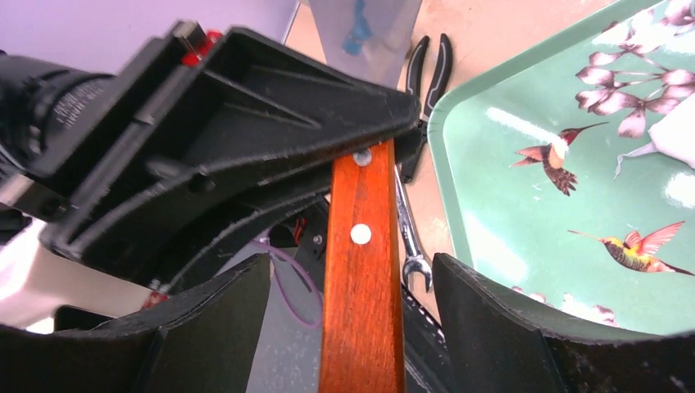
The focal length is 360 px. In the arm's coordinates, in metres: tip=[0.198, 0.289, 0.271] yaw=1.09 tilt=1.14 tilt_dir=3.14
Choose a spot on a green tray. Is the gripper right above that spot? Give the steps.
Green tray: at (505, 114)
Going straight down, the gripper lands at: (545, 255)
Gap right in the picture ≈ -0.027 m
Gap up in the picture ≈ 0.141 m
Picture right, in the arm's axes = (cos(yaw), sin(yaw)) = (cos(1.09), sin(1.09)) = (0.462, 0.887)
Picture up, in the arm's axes = (-sin(yaw), cos(yaw)) = (-0.887, 0.462)
Move = gap right * picture right + gap up * picture up = -0.027 * (0.462, 0.887) + 0.141 * (-0.887, 0.462) = (-0.138, 0.041) m
Target = tip + move = (0.198, 0.289) + (-0.138, 0.041) = (0.060, 0.330) m
Length of the move = sqrt((-0.138)^2 + 0.041^2) = 0.144 m
Lined up (within 0.02 m)? 0.144 >= 0.02, so no
